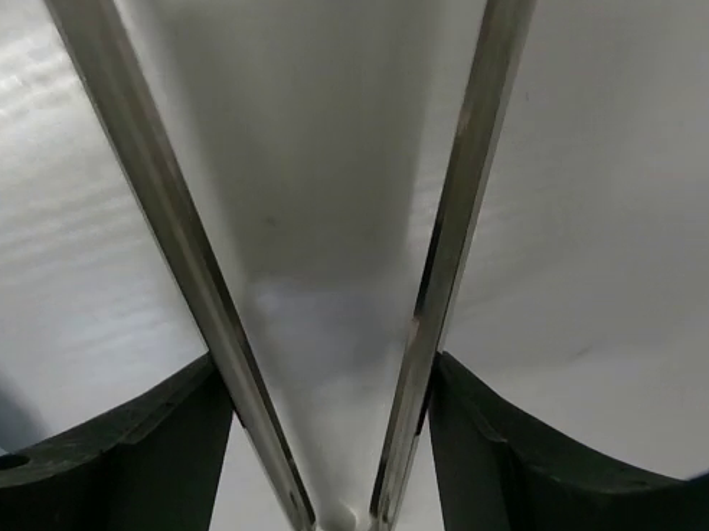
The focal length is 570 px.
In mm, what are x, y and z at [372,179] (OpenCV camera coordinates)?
(4, -19, 129)

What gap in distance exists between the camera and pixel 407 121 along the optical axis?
12.3 cm

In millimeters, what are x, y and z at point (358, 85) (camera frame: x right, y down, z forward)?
(1, -37, 118)

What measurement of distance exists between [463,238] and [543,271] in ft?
0.084

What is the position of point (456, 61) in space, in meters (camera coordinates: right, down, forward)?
(0.021, -0.042, 0.118)

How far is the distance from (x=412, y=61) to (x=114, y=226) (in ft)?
0.243

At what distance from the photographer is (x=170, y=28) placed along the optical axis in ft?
0.353

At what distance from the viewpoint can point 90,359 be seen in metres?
0.143

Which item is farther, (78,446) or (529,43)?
(529,43)

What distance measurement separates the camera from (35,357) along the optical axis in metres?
0.141

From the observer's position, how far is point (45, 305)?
13.4cm

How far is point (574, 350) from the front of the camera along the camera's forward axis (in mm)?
163

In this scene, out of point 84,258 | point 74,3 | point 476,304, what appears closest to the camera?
point 74,3

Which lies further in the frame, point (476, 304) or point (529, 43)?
point (476, 304)

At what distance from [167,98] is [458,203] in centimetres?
6.8

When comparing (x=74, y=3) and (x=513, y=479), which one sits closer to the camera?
(x=513, y=479)

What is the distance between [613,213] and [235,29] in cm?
9.9

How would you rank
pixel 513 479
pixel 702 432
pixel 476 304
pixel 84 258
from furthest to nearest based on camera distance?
pixel 702 432 > pixel 476 304 > pixel 84 258 > pixel 513 479

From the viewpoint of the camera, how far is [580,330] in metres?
0.160

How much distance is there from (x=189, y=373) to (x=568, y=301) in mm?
101

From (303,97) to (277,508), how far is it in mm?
133

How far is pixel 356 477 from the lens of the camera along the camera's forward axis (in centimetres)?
17.9

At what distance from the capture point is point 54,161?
0.385 ft
